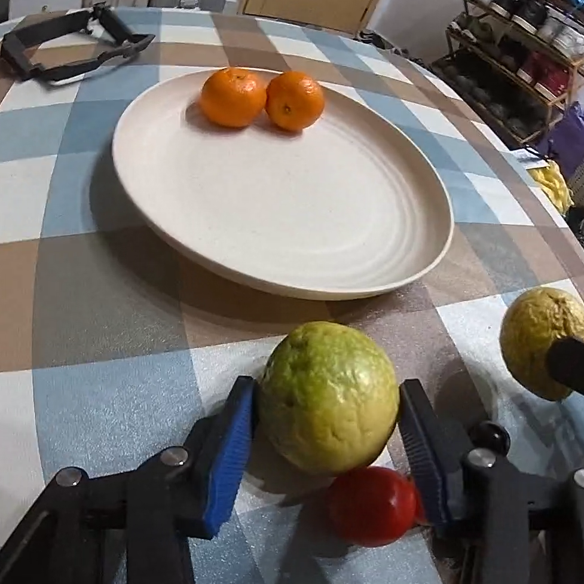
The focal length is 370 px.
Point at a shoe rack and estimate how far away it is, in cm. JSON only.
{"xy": [545, 109], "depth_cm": 119.8}
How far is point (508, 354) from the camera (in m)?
0.147
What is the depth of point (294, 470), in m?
0.123
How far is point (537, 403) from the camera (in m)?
0.188
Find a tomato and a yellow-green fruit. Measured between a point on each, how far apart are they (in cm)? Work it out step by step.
Tomato: at (372, 505), depth ≈ 10.0 cm
Yellow-green fruit: at (329, 387), depth ≈ 9.9 cm
Difference in the image plane ≈ 4.2 cm
Depth difference = 10.0 - 9.9 = 0.1 cm
Straight-line distance = √(difference in the image plane² + depth difference²) = √(4.2² + 0.1²) = 4.2 cm
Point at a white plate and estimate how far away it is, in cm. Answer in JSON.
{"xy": [339, 208], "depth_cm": 20.9}
